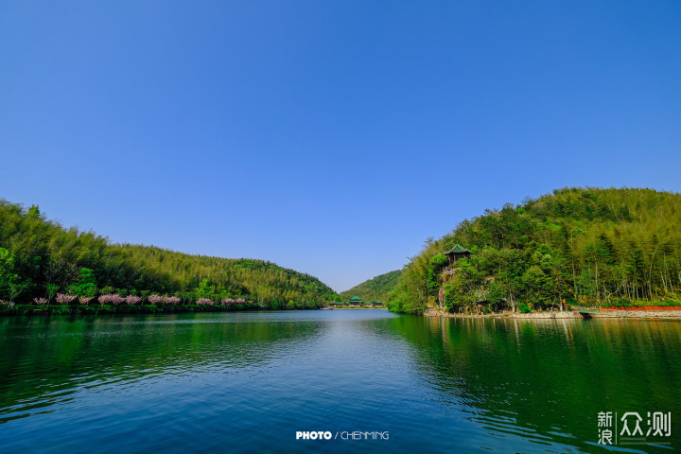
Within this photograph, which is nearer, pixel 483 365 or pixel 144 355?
pixel 483 365

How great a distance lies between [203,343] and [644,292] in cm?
6195

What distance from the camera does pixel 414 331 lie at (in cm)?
3231

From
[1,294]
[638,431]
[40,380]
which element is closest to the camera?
[638,431]

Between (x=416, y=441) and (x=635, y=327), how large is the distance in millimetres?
32907

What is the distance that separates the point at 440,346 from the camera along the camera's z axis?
21141mm

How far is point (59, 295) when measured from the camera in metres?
47.4

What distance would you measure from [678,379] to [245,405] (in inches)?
632

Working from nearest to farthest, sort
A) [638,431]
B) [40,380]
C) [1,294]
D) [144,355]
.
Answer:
[638,431] → [40,380] → [144,355] → [1,294]

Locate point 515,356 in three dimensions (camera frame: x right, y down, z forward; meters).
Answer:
(9.74, 7.17, 16.59)

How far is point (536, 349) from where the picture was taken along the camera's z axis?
18.5 m

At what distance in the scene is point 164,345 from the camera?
21.3 metres

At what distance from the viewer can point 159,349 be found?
19.8m

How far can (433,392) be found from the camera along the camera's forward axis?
11.0 m

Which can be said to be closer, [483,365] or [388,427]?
[388,427]

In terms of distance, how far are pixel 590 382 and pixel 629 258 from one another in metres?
47.1

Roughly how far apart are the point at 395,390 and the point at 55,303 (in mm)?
61552

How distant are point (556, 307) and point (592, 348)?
3323 cm

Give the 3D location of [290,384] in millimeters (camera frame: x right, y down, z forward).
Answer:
(-2006, 6362, 12078)

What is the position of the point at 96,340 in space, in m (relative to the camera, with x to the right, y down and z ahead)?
(-18.43, 8.52, 22.53)

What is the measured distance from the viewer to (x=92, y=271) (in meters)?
53.7

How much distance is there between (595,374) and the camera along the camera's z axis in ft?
41.0
